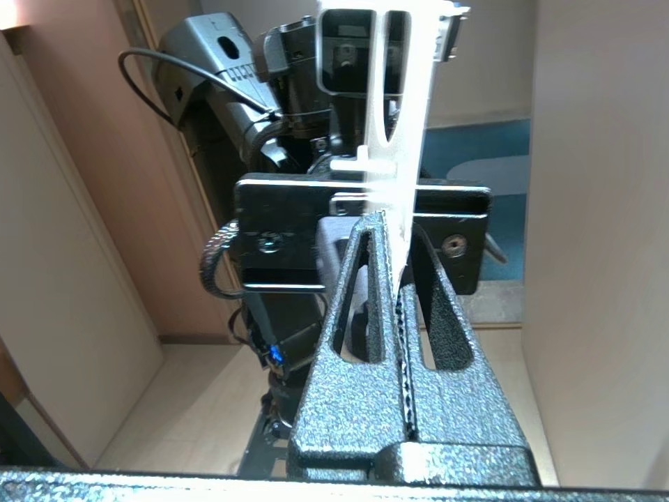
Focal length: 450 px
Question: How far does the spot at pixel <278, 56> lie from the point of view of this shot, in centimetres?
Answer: Close to 23.9 centimetres.

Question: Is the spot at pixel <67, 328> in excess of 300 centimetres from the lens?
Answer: No

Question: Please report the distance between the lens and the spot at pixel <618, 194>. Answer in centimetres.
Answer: The depth is 56.1 centimetres.

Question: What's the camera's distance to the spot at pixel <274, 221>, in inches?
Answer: Around 7.9 inches.

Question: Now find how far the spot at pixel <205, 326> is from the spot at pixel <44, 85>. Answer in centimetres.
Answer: Estimated: 82.1 centimetres.

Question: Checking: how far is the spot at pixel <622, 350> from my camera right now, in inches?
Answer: Looks like 23.2 inches.

